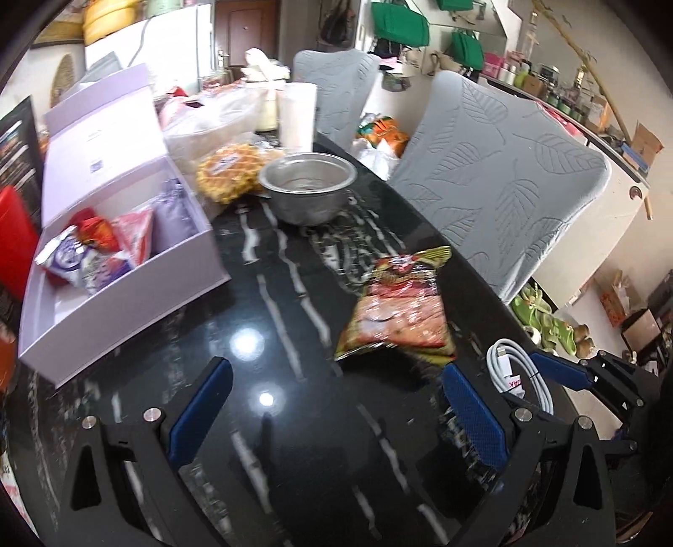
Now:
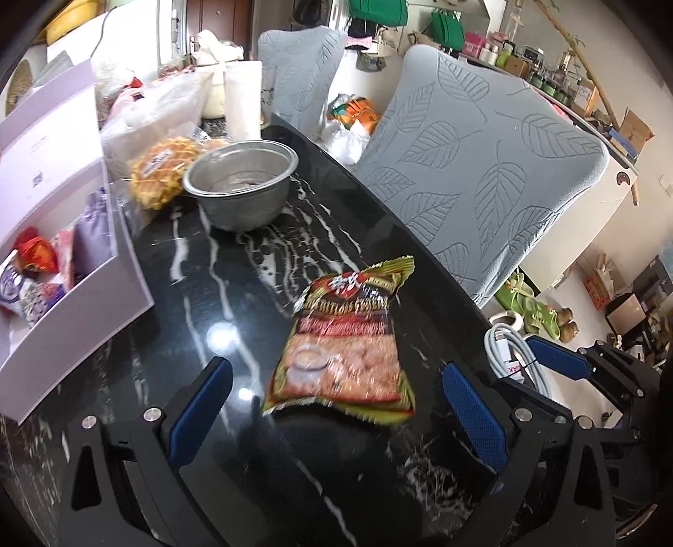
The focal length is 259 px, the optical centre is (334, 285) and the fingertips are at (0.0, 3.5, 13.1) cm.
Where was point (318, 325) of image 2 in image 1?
[383, 289]
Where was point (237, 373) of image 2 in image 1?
[310, 333]
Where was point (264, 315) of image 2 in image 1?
[330, 291]
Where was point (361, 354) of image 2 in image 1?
[416, 310]
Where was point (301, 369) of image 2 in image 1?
[371, 320]
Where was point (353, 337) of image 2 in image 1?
[410, 298]
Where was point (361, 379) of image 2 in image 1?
[417, 328]
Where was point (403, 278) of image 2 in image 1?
[443, 261]
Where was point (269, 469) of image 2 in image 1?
[336, 411]
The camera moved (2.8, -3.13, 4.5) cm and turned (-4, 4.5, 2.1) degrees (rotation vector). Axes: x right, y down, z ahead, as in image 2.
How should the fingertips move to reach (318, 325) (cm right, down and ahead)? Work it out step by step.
Match in image 1: (383, 289)
Lens distortion: small
Without the rotation = (383, 289) rotated by (4, -4.5, -2.1) degrees = (362, 270)
Disparity in y = 270 - 325 = -55 px
Pixels from centre = 270 - 285 = -15 px
Depth = (focal length * move down - pixels from centre * move ahead) / disparity = (259 * (-3.13) - (-15) * 4.5) / (-55) = (-810.67 - (-67.5)) / (-55) = -743.17 / (-55) = 13.5 cm
Right of the camera = (x - centre x) * depth / focal length = (318 - 334) * 13.5 / 259 = -0.8 cm
Down from the camera = (y - centre y) * depth / focal length = (325 - 285) * 13.5 / 259 = 2.1 cm
Offset = (right, down, depth) - fingertips = (-0.8, 2.1, 13.5) - (0.0, 3.5, 13.1) = (-0.8, -1.4, 0.4) cm
Between the fingers? maybe
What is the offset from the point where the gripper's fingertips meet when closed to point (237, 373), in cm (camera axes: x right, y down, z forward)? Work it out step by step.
Match in image 1: (310, 333)
Lens distortion: too large to triangulate
Depth by eye ≈ 14.8 cm
Right of the camera ≈ -6.1 cm
Down from the camera ≈ 5.6 cm
Offset = (right, down, depth) - fingertips = (-6.1, 5.6, 14.8) - (0.0, 3.5, 13.1) = (-6.1, 2.1, 1.7) cm
Between the fingers? no
